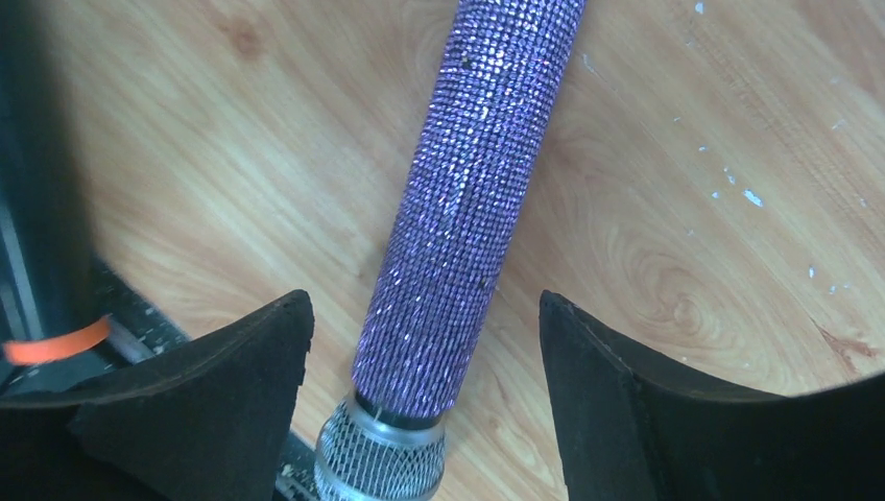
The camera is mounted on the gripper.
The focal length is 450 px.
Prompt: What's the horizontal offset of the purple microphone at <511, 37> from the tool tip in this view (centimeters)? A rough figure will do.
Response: 3 cm to the right.

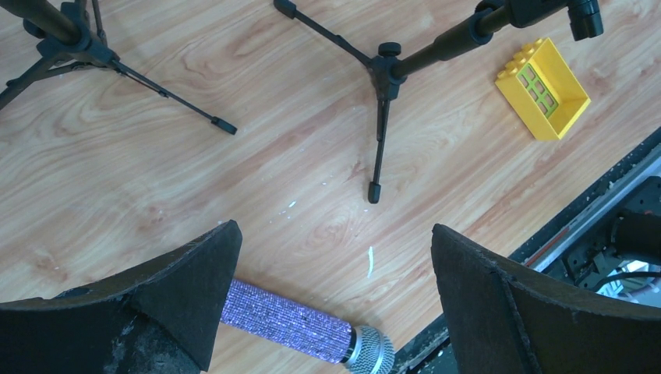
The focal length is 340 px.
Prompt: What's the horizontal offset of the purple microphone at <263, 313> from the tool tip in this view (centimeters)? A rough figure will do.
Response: 6 cm to the left.

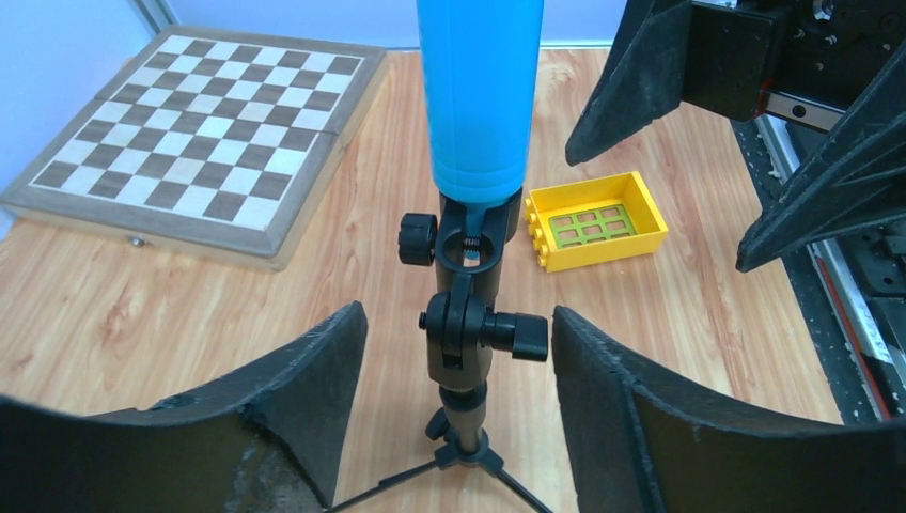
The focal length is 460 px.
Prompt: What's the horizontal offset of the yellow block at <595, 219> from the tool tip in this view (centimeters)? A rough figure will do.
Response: 12 cm to the right.

